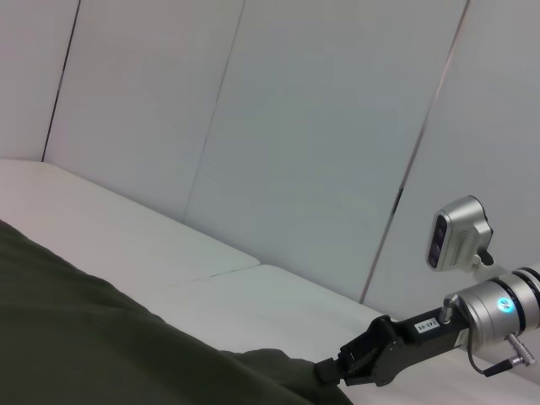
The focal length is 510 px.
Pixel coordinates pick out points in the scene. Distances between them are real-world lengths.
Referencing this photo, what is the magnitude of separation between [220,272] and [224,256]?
0.320ft

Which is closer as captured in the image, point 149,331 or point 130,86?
point 149,331

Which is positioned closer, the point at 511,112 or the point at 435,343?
the point at 435,343

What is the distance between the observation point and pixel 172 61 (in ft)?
3.394

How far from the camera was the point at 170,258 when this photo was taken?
787 millimetres

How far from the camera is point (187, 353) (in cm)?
49.0

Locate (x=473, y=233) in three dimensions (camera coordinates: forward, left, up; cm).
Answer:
(56.3, -22.7, -3.0)

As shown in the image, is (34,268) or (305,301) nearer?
(34,268)

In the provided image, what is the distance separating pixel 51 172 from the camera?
3.619 feet

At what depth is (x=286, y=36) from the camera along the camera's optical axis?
930 mm

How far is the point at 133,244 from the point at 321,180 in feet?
1.115

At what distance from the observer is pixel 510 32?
774mm

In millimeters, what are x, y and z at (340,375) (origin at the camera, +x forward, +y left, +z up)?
(493, -72, -162)

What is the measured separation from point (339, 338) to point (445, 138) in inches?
14.32

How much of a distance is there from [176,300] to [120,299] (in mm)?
84

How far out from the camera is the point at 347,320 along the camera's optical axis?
2.519 ft

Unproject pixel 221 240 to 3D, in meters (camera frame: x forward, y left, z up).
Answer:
(1.001, 0.084, -0.068)

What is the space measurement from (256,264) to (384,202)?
246 millimetres

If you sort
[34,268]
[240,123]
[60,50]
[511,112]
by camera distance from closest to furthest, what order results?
[34,268], [511,112], [240,123], [60,50]

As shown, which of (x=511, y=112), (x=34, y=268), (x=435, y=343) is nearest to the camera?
(x=435, y=343)

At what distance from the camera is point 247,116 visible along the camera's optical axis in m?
0.970

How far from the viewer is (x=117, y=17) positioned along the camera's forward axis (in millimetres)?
1080

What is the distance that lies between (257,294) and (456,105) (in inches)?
16.74
